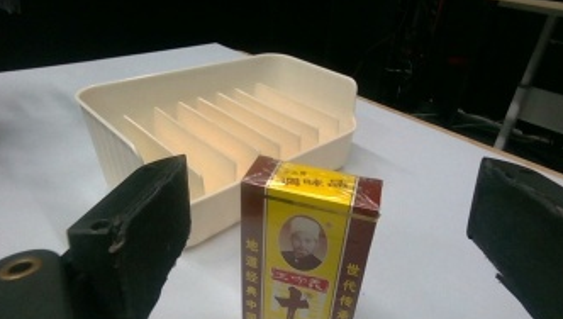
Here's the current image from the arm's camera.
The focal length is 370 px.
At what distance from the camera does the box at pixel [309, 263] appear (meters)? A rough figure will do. 0.17 meters
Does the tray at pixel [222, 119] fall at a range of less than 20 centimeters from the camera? no
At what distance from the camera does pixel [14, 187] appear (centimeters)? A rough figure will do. 34 centimeters
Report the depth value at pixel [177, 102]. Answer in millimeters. 367 millimeters
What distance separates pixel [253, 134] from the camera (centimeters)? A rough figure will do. 33 centimeters
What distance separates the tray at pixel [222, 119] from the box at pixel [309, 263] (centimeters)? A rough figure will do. 22 centimeters
